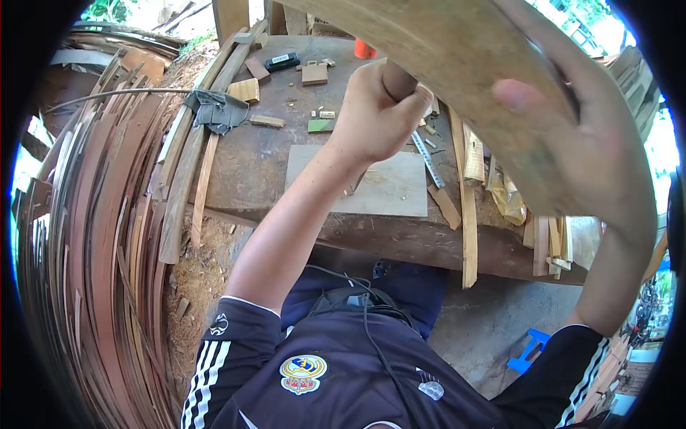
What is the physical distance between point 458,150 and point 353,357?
1.742 ft

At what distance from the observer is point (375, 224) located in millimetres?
488

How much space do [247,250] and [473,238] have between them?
470 millimetres

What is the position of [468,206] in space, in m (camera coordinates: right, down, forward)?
(0.297, -0.037, 0.478)

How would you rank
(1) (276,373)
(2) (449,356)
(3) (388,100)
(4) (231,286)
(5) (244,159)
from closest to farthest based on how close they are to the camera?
(3) (388,100)
(1) (276,373)
(4) (231,286)
(5) (244,159)
(2) (449,356)

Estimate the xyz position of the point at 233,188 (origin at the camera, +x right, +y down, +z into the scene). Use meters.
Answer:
(-0.264, -0.077, 0.458)

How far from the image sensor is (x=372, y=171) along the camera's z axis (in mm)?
466

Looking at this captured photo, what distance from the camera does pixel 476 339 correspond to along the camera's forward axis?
3.607 ft

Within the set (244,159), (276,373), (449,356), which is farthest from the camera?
(449,356)

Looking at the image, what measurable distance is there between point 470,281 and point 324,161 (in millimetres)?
434

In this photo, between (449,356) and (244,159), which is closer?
(244,159)

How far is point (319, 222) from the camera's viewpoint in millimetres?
243

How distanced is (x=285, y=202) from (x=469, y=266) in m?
0.433

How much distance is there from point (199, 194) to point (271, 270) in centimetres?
33.4

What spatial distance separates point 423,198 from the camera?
461 millimetres

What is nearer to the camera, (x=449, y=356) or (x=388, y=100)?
(x=388, y=100)

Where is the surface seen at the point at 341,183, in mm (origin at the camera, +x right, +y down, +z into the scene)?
(-6, -36, 211)

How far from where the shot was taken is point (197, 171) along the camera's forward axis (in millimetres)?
455

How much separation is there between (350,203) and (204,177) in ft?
1.165

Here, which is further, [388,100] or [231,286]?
[231,286]

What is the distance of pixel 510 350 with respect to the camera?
41.54 inches

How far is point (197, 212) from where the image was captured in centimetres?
41.9

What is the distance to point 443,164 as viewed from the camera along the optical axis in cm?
51.1
